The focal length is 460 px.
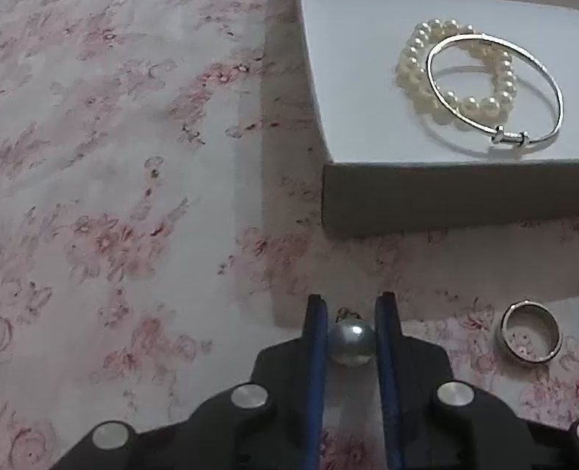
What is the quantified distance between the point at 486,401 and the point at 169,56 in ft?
0.698

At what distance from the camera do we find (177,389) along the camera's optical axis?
0.123 meters

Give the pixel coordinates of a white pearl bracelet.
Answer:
(420, 70)

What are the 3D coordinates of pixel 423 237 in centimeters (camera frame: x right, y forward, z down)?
(4.5, 14.9, 0.1)

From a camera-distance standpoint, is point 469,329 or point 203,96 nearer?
point 469,329

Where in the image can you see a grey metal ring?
(531, 333)

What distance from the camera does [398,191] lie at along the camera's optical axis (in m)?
0.129

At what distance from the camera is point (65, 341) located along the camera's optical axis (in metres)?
0.131

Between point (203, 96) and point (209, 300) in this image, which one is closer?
point (209, 300)

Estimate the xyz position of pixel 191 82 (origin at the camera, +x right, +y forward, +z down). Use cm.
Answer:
(-4.7, 20.2, -7.0)

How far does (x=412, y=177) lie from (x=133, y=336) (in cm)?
9.6

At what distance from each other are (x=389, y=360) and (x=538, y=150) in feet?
0.430

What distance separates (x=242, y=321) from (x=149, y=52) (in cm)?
16.1

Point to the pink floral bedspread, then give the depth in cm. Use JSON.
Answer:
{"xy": [20, 175], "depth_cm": 17.3}

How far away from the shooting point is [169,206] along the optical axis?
16.0 cm

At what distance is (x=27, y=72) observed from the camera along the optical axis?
0.722 feet

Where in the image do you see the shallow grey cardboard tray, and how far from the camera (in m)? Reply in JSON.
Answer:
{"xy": [561, 189], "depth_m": 0.132}

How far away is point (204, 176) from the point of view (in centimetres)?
16.8

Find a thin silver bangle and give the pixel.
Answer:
[546,115]

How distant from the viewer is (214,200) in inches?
6.34

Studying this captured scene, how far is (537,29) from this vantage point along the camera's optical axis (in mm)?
230

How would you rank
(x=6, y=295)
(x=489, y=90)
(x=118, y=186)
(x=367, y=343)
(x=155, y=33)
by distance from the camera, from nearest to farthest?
(x=367, y=343) < (x=6, y=295) < (x=118, y=186) < (x=489, y=90) < (x=155, y=33)

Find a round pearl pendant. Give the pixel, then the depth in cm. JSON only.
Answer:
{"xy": [350, 343], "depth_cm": 11.9}
